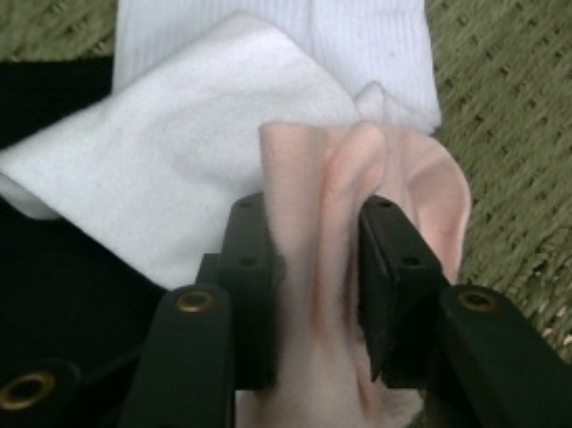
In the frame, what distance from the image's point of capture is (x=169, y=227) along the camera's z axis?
0.128 m

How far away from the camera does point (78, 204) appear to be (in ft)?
0.445

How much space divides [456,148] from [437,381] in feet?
0.447

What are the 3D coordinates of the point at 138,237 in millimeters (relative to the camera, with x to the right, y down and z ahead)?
(-42, 7, 128)

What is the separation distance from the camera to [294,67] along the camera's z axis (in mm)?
141

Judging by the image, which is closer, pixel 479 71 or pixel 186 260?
pixel 186 260

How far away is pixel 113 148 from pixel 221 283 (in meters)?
0.079

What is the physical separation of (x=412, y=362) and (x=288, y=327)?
2.5 cm

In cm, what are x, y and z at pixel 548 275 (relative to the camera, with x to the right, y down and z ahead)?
(10.8, 2.5, 19.1)

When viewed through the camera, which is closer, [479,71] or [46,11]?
[46,11]

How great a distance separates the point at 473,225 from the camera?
193 millimetres

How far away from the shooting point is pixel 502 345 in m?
0.064

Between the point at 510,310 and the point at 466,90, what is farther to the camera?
the point at 466,90

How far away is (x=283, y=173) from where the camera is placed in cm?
9.5

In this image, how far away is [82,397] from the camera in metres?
0.059

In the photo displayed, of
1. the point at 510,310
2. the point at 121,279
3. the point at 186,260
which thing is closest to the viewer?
the point at 510,310

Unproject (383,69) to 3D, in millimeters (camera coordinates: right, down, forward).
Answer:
(39, -58, 181)

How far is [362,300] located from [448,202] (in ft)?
0.251

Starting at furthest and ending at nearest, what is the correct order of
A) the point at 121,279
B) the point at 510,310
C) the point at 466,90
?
the point at 466,90
the point at 121,279
the point at 510,310

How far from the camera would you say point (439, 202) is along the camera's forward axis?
15.7cm

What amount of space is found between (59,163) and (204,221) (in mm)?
46

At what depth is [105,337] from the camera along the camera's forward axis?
0.147 meters

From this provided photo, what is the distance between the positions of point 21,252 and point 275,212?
9.6 centimetres
